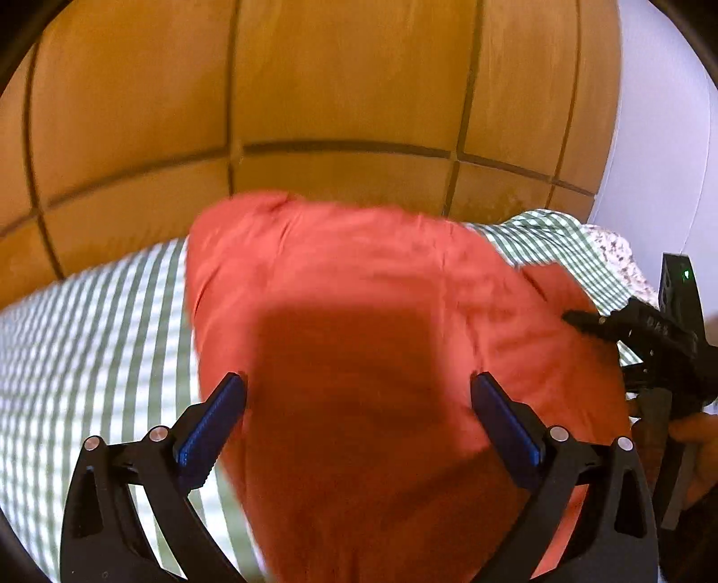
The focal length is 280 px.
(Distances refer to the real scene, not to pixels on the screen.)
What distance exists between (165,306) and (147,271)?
110 mm

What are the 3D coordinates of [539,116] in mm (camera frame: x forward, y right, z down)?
(437, 426, -433)

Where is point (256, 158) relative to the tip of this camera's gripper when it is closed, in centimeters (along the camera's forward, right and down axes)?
(22.3, -15.5, -24.6)

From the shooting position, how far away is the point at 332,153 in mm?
391

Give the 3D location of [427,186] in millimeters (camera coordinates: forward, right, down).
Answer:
(491, 132, -218)

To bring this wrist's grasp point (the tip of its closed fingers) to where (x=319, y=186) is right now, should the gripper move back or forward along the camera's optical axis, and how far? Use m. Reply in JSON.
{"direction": "forward", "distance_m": 0.292}

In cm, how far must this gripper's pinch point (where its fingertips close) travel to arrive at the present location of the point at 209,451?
7.9

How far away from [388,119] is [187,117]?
12.12 inches

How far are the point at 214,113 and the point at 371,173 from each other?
10.88 inches

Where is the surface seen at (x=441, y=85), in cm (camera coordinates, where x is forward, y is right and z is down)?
(35.0, 14.1, -36.6)

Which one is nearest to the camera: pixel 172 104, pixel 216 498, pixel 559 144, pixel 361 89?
pixel 216 498

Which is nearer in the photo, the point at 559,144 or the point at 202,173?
the point at 202,173

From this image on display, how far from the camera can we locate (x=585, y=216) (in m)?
0.784

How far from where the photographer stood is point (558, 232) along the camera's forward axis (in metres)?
0.568

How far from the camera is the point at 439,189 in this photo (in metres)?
0.502

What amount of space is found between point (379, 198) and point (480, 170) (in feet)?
0.798

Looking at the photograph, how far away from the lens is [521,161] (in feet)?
1.691

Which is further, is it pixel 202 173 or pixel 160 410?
pixel 202 173

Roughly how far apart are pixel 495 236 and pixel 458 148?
195 mm

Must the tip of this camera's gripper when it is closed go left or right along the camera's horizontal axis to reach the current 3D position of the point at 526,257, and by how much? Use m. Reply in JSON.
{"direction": "right", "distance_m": 0.341}

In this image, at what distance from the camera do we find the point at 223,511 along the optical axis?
5.62 inches

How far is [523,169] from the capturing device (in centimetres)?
53.6

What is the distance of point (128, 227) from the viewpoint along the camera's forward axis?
32.8 centimetres

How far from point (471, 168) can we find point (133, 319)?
2.131ft

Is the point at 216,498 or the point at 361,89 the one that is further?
the point at 361,89

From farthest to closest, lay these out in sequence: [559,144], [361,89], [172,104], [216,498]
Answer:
[559,144] > [361,89] > [172,104] > [216,498]

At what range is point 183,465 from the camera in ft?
0.178
